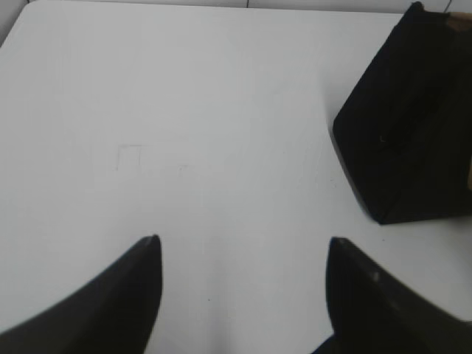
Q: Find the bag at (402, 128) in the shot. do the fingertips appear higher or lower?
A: Lower.
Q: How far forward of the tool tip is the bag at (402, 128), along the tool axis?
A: 0.191m.
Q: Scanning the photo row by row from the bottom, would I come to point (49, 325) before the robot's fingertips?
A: Yes.
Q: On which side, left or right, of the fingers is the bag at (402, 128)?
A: Right.
